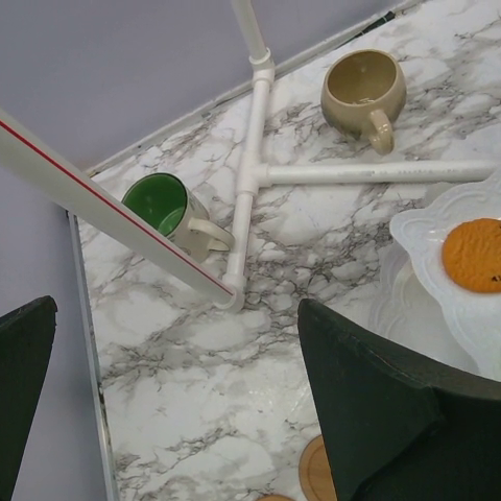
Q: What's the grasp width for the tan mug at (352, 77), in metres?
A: About 0.101m across.
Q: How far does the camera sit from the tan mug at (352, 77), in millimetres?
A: The depth is 528mm.
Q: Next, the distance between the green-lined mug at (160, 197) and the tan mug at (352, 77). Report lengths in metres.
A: Roughly 0.297m in a straight line.
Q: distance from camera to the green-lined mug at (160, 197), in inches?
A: I'd estimate 22.4in.
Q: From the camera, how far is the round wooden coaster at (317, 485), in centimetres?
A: The round wooden coaster at (317, 485) sits about 44.9cm away.
